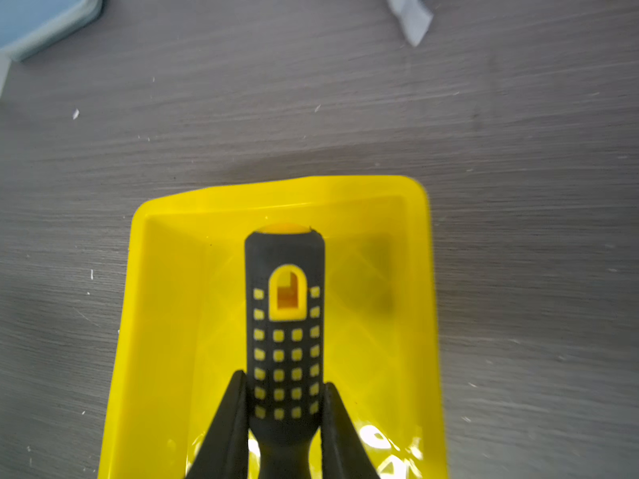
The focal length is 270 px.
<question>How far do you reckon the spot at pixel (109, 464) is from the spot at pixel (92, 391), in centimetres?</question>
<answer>13.3 centimetres.</answer>
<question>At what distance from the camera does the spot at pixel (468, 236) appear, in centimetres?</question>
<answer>19.2 centimetres.</answer>
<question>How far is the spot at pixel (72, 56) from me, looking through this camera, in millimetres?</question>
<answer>323 millimetres.</answer>
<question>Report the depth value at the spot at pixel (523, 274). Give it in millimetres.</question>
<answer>182 millimetres.</answer>
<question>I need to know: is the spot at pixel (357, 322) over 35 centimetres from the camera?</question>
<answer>Nope.</answer>
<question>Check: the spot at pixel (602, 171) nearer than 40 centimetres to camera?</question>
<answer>Yep.</answer>
